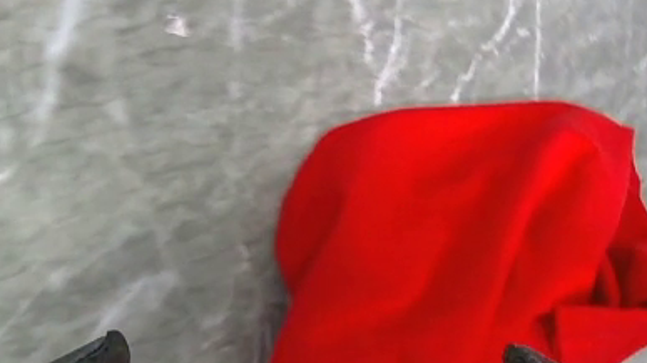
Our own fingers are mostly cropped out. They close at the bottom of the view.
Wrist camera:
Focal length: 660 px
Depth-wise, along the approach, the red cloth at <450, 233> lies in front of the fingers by 11.5 centimeters.
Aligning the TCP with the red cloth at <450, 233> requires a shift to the right.
